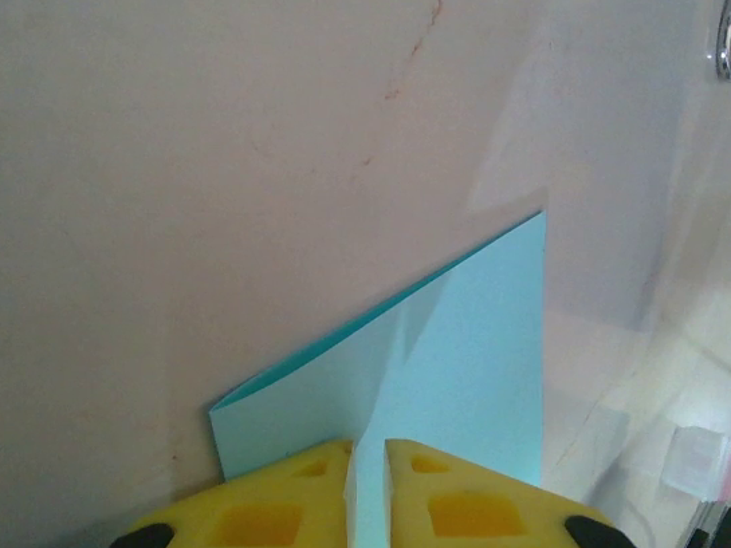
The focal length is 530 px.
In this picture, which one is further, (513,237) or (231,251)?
(513,237)

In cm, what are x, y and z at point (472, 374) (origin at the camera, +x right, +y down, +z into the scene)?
(2.5, 2.3, 12.4)

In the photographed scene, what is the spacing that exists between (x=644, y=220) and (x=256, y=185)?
171 millimetres

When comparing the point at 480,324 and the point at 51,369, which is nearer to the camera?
the point at 51,369

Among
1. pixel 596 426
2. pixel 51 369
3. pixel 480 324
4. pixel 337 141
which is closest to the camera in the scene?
pixel 51 369

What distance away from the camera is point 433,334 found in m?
0.109

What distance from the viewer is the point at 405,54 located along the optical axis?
0.286 feet

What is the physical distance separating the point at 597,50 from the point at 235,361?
0.126 meters

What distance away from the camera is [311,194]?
0.258ft

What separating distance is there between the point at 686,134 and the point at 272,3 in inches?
8.07

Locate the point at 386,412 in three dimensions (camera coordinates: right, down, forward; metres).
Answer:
(0.004, 0.027, 0.102)

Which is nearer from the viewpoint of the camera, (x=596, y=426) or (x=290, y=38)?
(x=290, y=38)

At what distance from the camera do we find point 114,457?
64mm

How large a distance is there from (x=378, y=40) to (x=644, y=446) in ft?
0.850

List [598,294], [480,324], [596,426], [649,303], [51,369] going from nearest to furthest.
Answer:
1. [51,369]
2. [480,324]
3. [598,294]
4. [596,426]
5. [649,303]

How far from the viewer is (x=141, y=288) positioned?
0.063 m

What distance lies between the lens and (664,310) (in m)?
0.241

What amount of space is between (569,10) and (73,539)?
14.1 cm

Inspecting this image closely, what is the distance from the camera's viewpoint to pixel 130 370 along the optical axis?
0.208 ft

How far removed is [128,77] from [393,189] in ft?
0.154

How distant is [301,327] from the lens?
0.082 metres

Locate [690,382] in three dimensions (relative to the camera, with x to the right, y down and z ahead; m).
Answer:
(0.196, 0.065, 0.318)

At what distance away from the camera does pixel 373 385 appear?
0.321 feet
